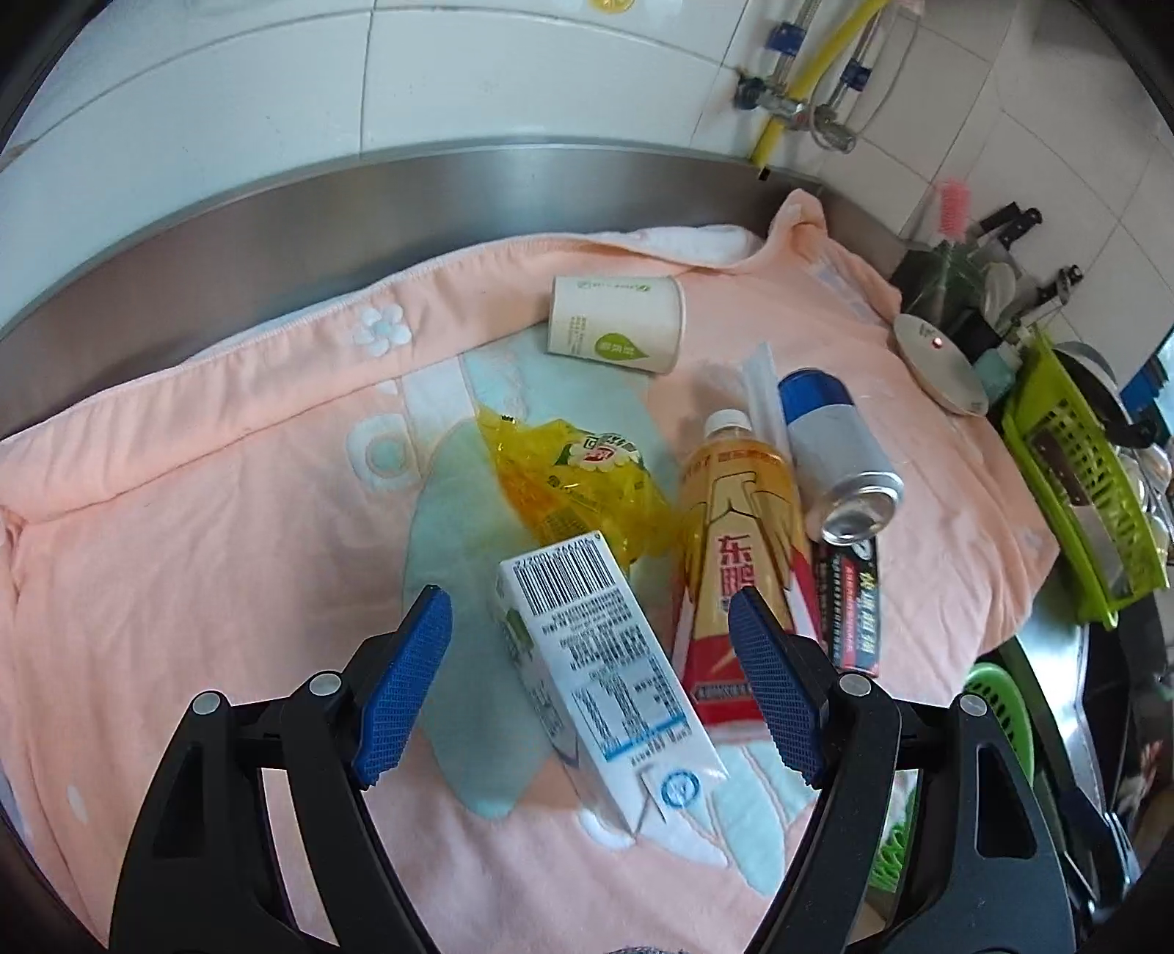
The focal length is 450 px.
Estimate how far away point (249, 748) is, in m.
0.054
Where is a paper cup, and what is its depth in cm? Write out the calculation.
Location: (629, 323)
Opposite edges: (551, 312), (683, 327)
Size in pixels = √((683 − 551)² + (327 − 312)²) = 133 px
True size ≈ 8.4 cm
Distance = focal length × true size ÷ size in pixels = 450 × 8.4 ÷ 133 = 28.4 cm
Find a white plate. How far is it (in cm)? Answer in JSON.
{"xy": [943, 372], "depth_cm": 48.2}
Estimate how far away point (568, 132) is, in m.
0.296
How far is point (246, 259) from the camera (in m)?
0.198
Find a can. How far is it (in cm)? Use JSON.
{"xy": [850, 485], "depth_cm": 20.8}
